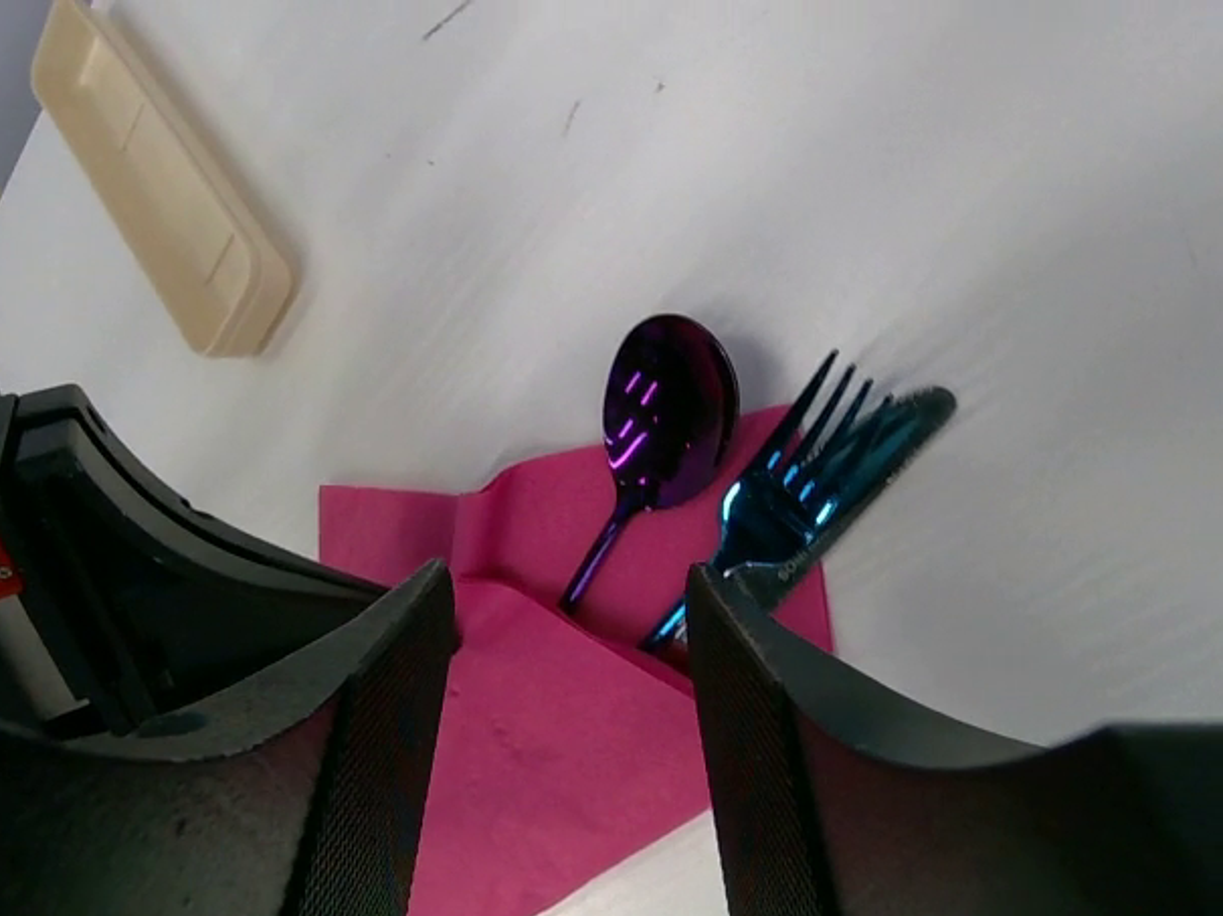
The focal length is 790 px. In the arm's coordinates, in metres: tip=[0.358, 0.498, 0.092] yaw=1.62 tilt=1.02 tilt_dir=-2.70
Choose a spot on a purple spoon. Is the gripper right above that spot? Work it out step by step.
Purple spoon: pixel (672, 383)
Where the gripper would land: (708, 561)
Offset right in the image ≈ 0.002 m
Offset up in the image ≈ 0.043 m
Image right, in the arm's axes = (cos(yaw), sin(yaw)) = (cos(1.62), sin(1.62)) = (-0.049, 0.999)
Image up, in the arm's axes = (-sin(yaw), cos(yaw)) = (-0.999, -0.049)
Move = offset right × image right + offset up × image up = 0.002 × (-0.049, 0.999) + 0.043 × (-0.999, -0.049) = (-0.043, 0.000) m
Goal = tip + move = (0.358, 0.498) + (-0.043, 0.000) = (0.315, 0.498) m
Distance to move = √((-0.043)² + 0.000²) = 0.043 m
Lined up (within 0.02 m)? 0.043 ≥ 0.02, so no
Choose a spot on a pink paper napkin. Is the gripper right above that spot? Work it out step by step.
Pink paper napkin: pixel (569, 749)
Where the gripper would land: (708, 561)
Offset right in the image ≈ -0.040 m
Offset up in the image ≈ -0.055 m
Image right, in the arm's axes = (cos(yaw), sin(yaw)) = (cos(1.62), sin(1.62)) = (-0.049, 0.999)
Image up, in the arm's axes = (-sin(yaw), cos(yaw)) = (-0.999, -0.049)
Move = offset right × image right + offset up × image up = -0.040 × (-0.049, 0.999) + (-0.055) × (-0.999, -0.049) = (0.057, -0.037) m
Goal = tip + move = (0.358, 0.498) + (0.057, -0.037) = (0.415, 0.461) m
Distance to move = √(0.057² + (-0.037)²) = 0.068 m
Lined up (within 0.02 m)? 0.068 ≥ 0.02, so no
